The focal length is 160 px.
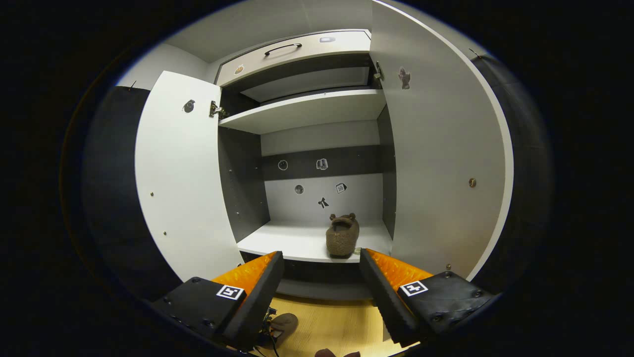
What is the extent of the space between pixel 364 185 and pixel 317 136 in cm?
29.5

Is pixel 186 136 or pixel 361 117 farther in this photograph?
pixel 361 117

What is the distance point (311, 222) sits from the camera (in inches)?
26.05

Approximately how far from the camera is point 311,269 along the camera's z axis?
0.552 m

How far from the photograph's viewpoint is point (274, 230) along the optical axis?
588 millimetres

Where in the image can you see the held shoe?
[285, 323]

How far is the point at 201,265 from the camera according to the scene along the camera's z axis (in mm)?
271

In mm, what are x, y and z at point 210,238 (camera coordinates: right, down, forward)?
(-290, 171, 333)

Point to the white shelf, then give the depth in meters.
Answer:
(297, 243), 0.475 meters

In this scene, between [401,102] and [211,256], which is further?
[211,256]

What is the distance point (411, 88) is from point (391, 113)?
125 millimetres

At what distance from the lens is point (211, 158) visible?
0.369m

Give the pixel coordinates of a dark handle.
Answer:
(283, 48)

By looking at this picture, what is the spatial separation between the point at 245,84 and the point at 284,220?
0.650 m

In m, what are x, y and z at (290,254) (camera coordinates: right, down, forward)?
(-0.079, 0.231, 0.402)

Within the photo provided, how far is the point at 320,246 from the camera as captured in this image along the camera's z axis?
1.474 feet

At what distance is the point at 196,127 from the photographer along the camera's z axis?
300 mm

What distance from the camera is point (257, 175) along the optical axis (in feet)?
2.101

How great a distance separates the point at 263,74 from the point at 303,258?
0.621 metres

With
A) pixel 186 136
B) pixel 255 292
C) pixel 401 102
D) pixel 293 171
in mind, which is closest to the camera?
pixel 255 292
